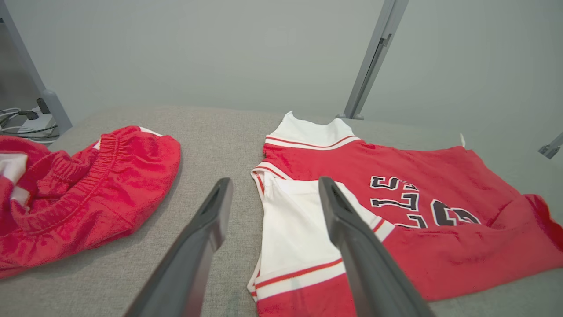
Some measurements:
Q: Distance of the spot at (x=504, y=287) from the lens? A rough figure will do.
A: The depth is 21 cm.
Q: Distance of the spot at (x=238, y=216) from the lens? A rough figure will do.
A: The depth is 23 cm.
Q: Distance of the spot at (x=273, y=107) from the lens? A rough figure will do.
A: The depth is 74 cm.
